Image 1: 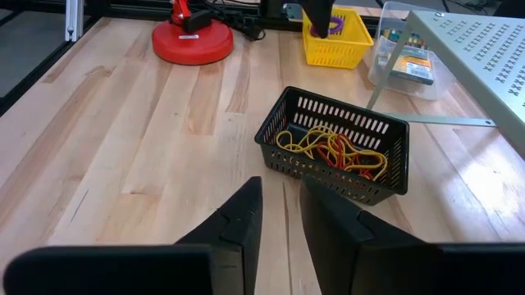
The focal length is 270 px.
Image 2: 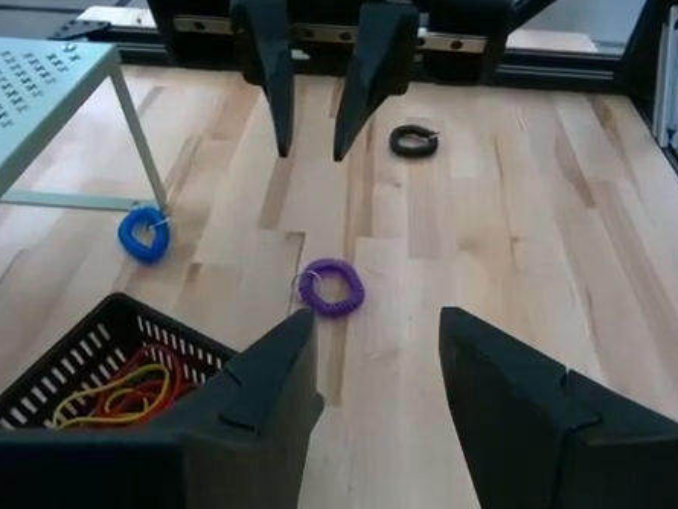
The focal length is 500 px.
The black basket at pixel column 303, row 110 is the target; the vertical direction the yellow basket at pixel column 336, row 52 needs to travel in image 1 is down.
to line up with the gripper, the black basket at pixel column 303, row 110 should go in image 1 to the left.
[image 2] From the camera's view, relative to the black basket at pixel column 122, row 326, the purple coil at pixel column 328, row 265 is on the right.
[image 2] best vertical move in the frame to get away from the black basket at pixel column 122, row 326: up
